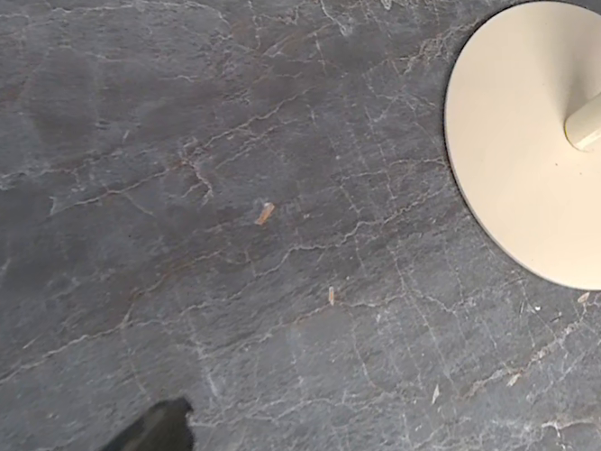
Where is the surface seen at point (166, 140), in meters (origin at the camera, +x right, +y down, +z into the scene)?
(-0.048, -0.032, 0.255)

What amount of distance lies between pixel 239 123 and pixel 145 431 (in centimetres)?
16.9

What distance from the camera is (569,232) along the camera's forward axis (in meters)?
0.259

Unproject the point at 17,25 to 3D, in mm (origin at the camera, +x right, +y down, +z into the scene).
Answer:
(-101, -72, 259)

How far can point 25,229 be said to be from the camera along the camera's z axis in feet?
0.804

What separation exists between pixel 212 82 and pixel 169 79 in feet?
0.050

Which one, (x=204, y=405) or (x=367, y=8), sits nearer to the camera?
(x=204, y=405)

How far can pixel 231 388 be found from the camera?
23.9 centimetres

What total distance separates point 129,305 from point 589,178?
0.193 m

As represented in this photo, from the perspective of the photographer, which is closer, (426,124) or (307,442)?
(307,442)

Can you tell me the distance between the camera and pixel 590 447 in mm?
244

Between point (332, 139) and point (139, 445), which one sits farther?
point (332, 139)

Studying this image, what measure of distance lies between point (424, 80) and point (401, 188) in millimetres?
50

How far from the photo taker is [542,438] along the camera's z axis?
24.4 centimetres

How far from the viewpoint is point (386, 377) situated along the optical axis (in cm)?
24.4

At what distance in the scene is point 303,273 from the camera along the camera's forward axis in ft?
0.818

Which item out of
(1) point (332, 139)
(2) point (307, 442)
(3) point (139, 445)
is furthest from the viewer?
(1) point (332, 139)

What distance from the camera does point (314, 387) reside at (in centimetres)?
24.2

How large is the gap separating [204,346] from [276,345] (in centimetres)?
2.4

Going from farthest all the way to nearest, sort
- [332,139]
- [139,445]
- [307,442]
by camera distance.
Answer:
[332,139]
[307,442]
[139,445]

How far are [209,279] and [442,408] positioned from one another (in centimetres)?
9.8

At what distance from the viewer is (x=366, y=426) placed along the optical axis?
0.240m

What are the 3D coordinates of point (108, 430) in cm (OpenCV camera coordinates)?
(-5.5, 5.7, 23.5)
